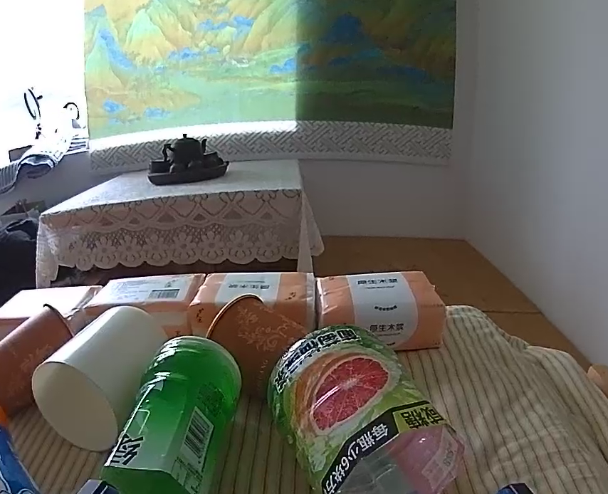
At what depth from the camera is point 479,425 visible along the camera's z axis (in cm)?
28.4

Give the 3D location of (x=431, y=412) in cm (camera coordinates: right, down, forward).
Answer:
(6.2, 7.8, 19.5)

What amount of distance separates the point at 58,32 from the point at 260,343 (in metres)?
2.562

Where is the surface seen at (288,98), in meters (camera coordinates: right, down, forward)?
(-0.059, -0.592, 1.668)

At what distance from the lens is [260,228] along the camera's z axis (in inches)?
42.96

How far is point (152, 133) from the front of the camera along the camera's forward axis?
5.518ft

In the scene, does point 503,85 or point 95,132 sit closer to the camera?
point 503,85

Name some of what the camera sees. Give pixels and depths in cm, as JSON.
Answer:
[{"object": "green cup", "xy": [174, 432], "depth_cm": 20.8}, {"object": "grapefruit cup", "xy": [359, 426], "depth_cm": 19.0}]

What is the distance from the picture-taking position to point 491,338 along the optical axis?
0.404m

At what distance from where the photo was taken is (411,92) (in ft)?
5.460

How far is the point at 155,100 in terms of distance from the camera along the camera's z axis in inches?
64.65

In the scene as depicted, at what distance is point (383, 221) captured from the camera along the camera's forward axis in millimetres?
1827

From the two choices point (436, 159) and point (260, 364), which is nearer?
point (260, 364)

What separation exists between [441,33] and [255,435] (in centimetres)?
174.8

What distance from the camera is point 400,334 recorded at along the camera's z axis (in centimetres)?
37.8

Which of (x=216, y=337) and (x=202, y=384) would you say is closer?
(x=202, y=384)

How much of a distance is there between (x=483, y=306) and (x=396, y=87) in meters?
0.934

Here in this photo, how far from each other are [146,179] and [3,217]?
767 millimetres
